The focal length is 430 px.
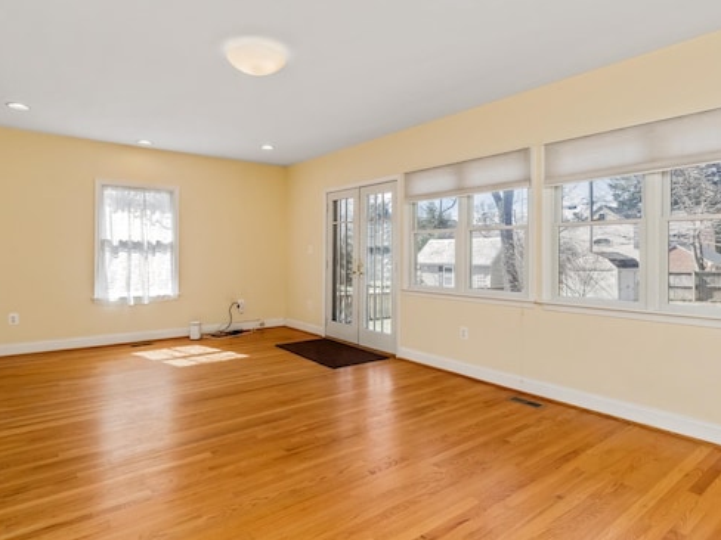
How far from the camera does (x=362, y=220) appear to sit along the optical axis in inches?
217

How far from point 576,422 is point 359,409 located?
1.56 meters

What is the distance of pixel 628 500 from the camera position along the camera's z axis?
83.6 inches

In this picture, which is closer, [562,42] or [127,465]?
[127,465]

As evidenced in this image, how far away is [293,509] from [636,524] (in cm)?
153

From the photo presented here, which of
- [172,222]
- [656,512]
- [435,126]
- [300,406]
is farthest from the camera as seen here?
[172,222]

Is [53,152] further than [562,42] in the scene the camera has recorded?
Yes

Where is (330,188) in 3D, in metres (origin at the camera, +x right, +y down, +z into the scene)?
(-0.43, -1.16, 6.00)

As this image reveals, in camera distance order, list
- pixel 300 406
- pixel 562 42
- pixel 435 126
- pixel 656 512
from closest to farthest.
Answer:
pixel 656 512
pixel 562 42
pixel 300 406
pixel 435 126

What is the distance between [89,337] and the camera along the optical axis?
5.24 m

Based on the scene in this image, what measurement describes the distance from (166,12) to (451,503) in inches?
120

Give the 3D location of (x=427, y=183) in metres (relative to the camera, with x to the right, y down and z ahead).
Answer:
(0.72, -0.93, 4.59)

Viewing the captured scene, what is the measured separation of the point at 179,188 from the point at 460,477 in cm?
512

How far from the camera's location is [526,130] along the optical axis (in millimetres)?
3696

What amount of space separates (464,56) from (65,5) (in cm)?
248

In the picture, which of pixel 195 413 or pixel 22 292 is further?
pixel 22 292

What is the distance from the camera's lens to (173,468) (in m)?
2.34

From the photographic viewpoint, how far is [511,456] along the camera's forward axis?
2.56 meters

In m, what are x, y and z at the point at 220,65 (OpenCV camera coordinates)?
(-1.03, -1.51, 3.12)

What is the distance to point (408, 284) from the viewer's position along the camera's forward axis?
4881 mm

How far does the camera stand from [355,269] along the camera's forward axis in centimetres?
564

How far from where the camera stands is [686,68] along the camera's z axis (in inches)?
112

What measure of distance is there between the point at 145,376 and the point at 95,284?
190cm
